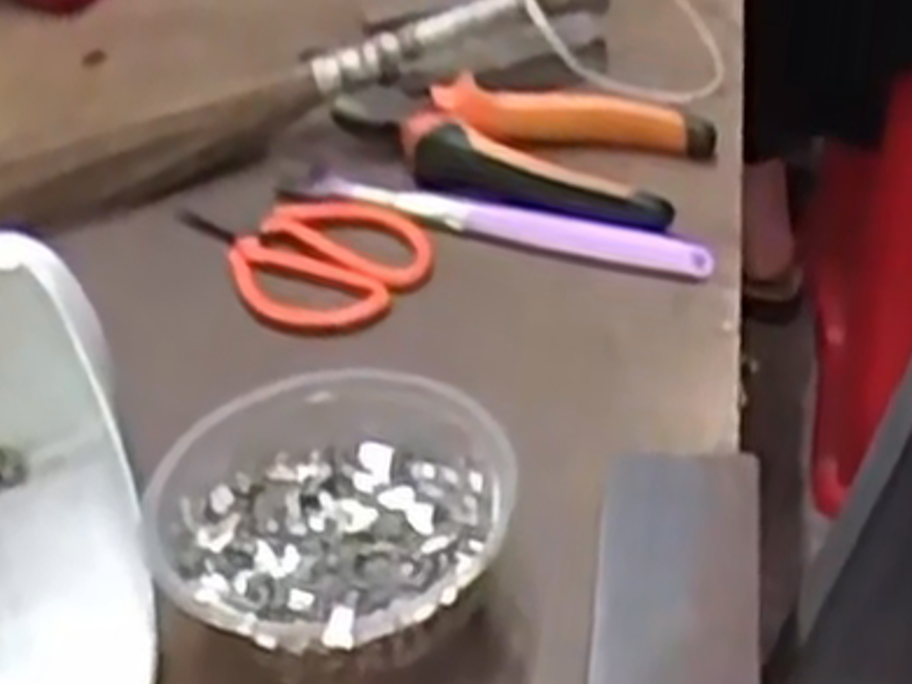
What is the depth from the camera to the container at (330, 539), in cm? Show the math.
Edges: (143, 520), (511, 520)
Actual size across the view ≈ 11.0 cm
Apparent size = 511 − 143 = 368 px
Focal length ≈ 1740 px
Depth = focal length × actual size ÷ apparent size = 1740 × 11.0 ÷ 368 = 52.0 cm
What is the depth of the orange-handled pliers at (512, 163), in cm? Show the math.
Edges: (357, 94), (707, 159)
Actual size across the view ≈ 14.1 cm
Apparent size = √((707 − 357)² + (159 − 94)²) = 356 px
Depth = focal length × actual size ÷ apparent size = 1740 × 14.1 ÷ 356 = 68.9 cm
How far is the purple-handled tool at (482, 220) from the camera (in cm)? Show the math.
Edges: (300, 185), (713, 265)
Actual size across the view ≈ 16.1 cm
Apparent size = √((713 − 300)² + (265 − 185)²) = 421 px
Depth = focal length × actual size ÷ apparent size = 1740 × 16.1 ÷ 421 = 66.5 cm
